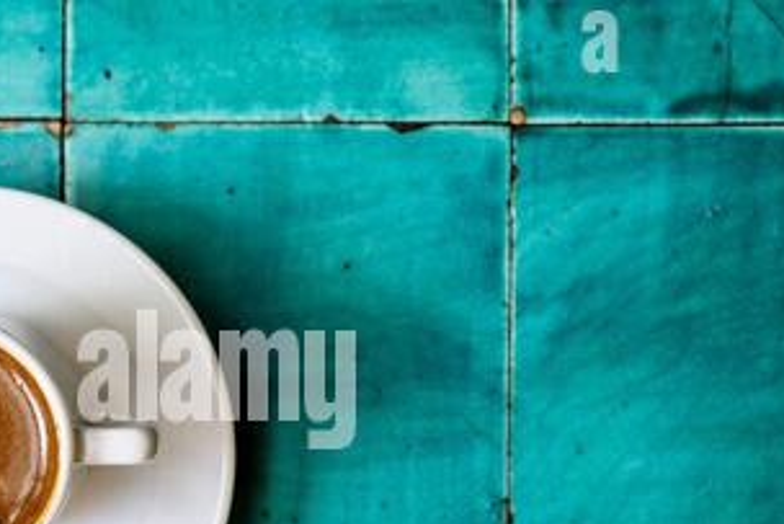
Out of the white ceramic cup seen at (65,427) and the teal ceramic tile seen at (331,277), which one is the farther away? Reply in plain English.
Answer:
When the white ceramic cup seen at (65,427) and the teal ceramic tile seen at (331,277) are compared by camera distance, the farther is the teal ceramic tile.
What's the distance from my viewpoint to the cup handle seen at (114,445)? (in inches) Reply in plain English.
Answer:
Relative to the camera, the cup handle seen at (114,445) sits at a depth of 13.2 inches.
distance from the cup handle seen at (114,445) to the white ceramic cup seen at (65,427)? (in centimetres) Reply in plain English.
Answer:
The distance from the cup handle seen at (114,445) to the white ceramic cup seen at (65,427) is 1.1 centimetres.
